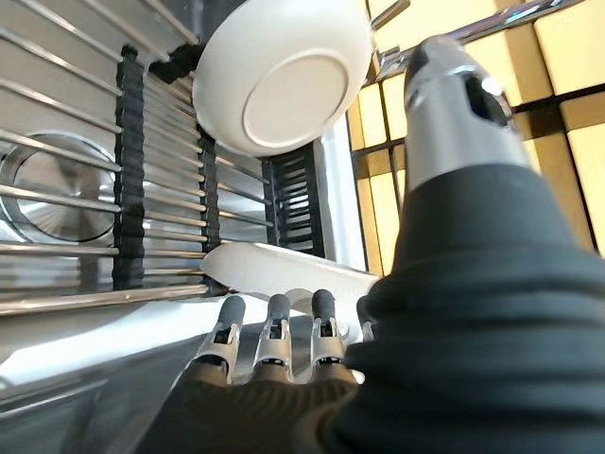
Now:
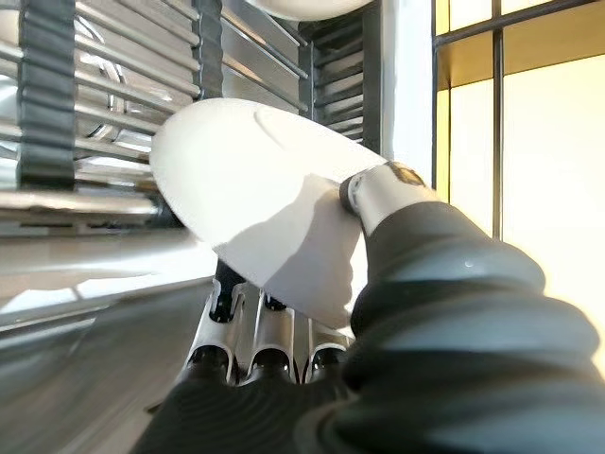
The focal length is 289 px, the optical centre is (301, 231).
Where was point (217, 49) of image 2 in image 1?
[214, 182]
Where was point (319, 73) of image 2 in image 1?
[277, 180]
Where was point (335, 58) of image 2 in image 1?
[287, 171]
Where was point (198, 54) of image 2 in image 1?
[203, 186]
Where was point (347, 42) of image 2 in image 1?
[294, 162]
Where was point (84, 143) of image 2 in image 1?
[147, 253]
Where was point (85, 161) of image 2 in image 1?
[144, 263]
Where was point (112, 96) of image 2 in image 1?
[157, 222]
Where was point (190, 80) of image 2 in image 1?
[198, 202]
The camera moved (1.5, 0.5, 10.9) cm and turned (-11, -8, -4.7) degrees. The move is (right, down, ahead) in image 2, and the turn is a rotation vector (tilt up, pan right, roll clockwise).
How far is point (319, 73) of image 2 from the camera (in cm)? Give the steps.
Same point in image 1: (277, 180)
Lens distortion: small
With the camera's turn undone = (277, 180) rotated by (11, 8, 4.7) degrees = (324, 120)
Shift in y = 120 - 73 = 47 px
Pixels from centre = 120 - 231 = -111 px
Depth = (focal length * move down - pixels from centre * move ahead) / shift = (289 * 0.5 - (-111) * 10.9) / 47 = (144.5 - (-1209.9)) / 47 = 1354.4 / 47 = 28.8 cm
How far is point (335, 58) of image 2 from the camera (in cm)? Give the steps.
Same point in image 1: (287, 171)
Lens distortion: small
With the camera's turn undone = (287, 171) rotated by (11, 8, 4.7) degrees = (336, 110)
Shift in y = 110 - 58 = 52 px
Pixels from centre = 110 - 231 = -121 px
Depth = (focal length * move down - pixels from centre * move ahead) / shift = (289 * 0.5 - (-121) * 10.9) / 52 = (144.5 - (-1318.9)) / 52 = 1463.4 / 52 = 28.1 cm
